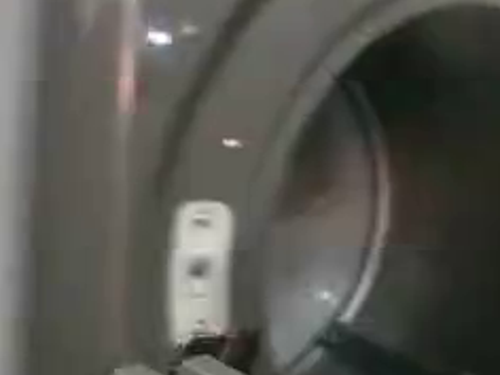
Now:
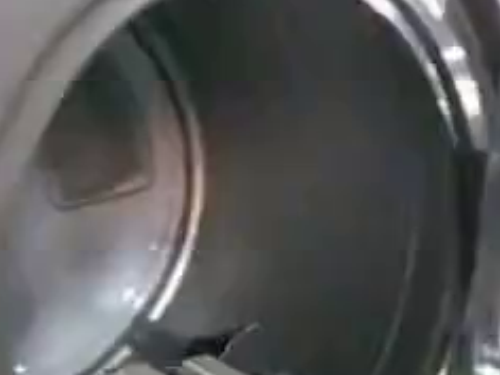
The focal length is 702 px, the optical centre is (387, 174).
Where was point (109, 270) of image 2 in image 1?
[306, 277]
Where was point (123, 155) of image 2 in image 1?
[322, 179]
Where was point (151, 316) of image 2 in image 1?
[343, 318]
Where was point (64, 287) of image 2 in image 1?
[271, 291]
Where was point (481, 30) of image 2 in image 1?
out of view
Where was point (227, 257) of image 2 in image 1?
[413, 267]
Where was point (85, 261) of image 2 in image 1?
[289, 269]
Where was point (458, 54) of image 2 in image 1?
out of view
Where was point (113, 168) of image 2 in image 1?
[312, 186]
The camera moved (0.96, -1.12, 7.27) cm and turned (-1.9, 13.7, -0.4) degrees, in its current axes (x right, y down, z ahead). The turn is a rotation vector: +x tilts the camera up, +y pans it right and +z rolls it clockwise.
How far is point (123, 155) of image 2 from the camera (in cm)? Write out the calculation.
In image 1: (322, 179)
Lens distortion: small
Corrected for the turn = (322, 179) rotated by (1.9, -13.7, 0.4) degrees = (145, 154)
Disparity in x = 145 − 123 = 22 px
Pixels from centre = 145 − 387 = -242 px
Depth = (focal length × move right − pixels from centre × move ahead) ÷ disparity = (702 × 0.96 − (-242) × 7.27) ÷ 22 = (673.92 − (-1759.34)) ÷ 22 = 2433.26 ÷ 22 = 110.6 cm
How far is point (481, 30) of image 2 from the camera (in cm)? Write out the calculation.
In image 1: out of view, so can't triangulate
Depth ≈ 60.1 cm
